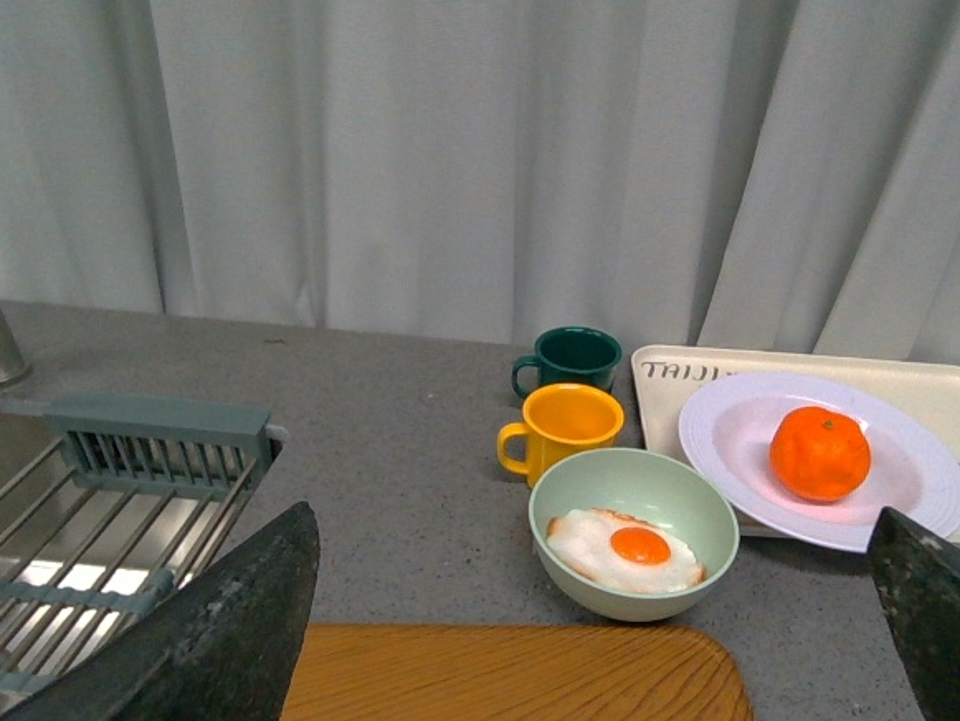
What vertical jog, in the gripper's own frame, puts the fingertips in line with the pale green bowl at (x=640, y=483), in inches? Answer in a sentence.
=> Shift 8.6 inches down.
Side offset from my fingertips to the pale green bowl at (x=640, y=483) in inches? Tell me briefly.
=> Looks like 2.8 inches to the right.
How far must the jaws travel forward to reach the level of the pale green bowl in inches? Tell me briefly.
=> About 12.0 inches, forward only.
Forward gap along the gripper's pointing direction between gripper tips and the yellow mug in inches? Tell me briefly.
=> 14.5 inches along the approach axis.
